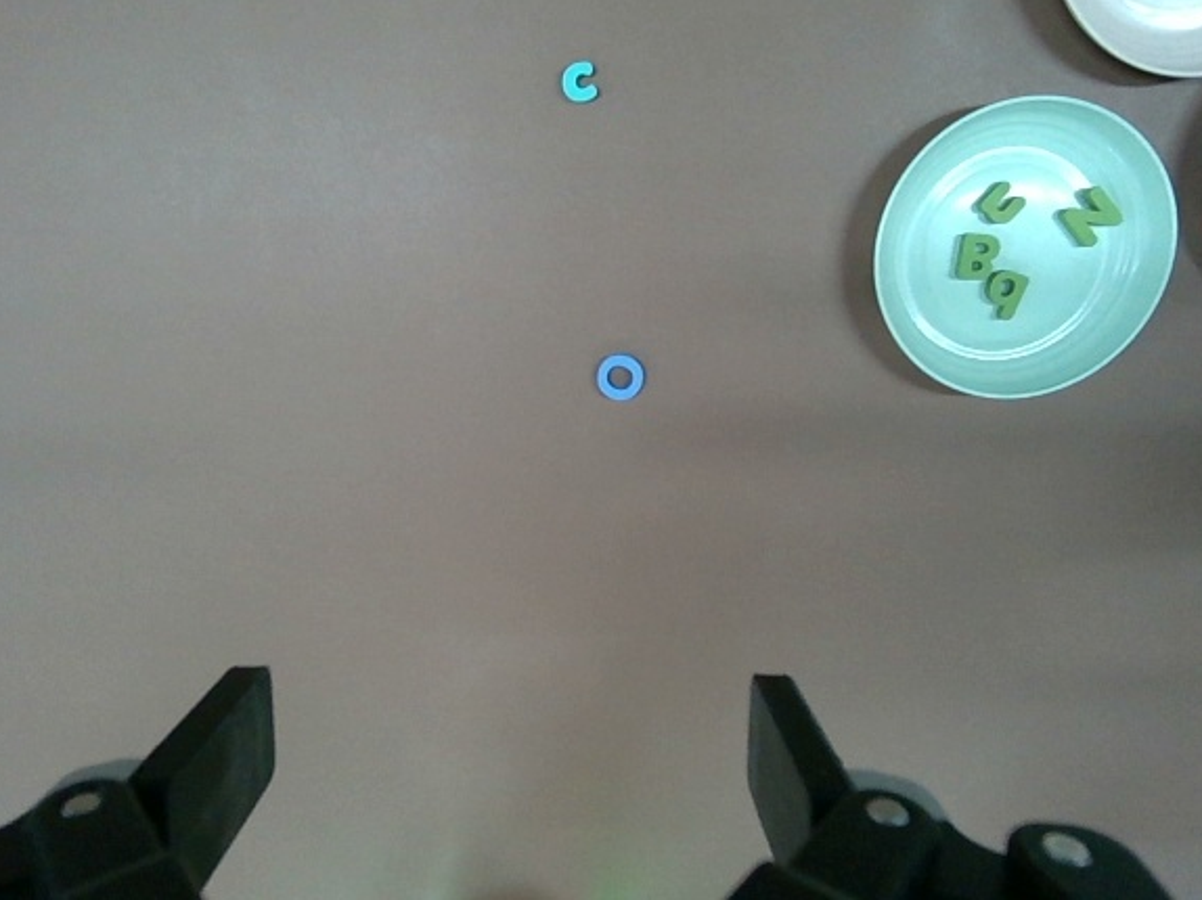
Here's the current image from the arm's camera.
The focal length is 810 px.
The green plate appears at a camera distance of 55.4 centimetres.
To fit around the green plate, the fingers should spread 19.5 centimetres.
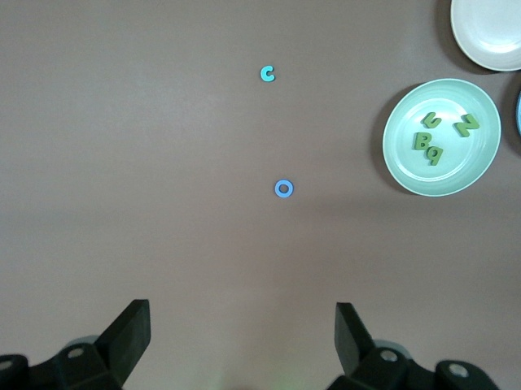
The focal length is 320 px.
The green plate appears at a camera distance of 55.0 centimetres.
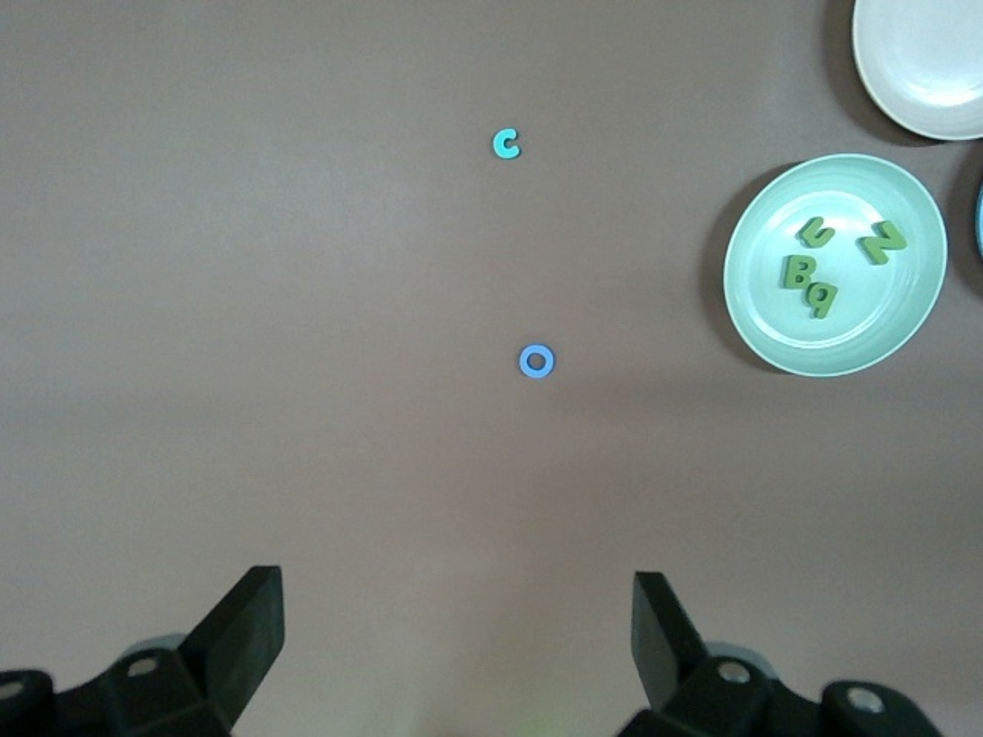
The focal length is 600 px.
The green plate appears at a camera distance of 55.4 centimetres.
